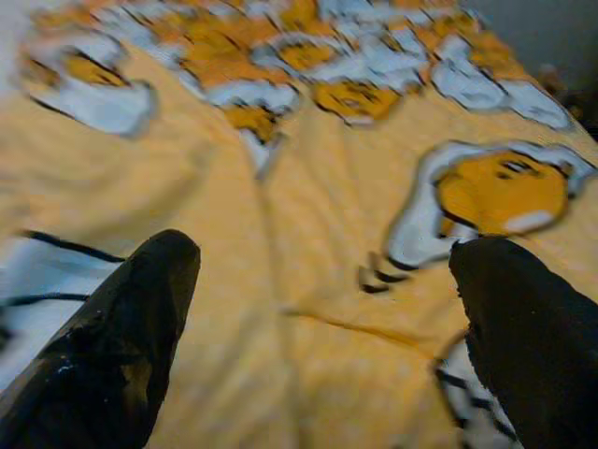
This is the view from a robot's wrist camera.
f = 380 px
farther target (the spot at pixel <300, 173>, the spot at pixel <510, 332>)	the spot at pixel <300, 173>
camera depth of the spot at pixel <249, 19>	781 millimeters
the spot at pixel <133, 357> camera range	64 millimeters
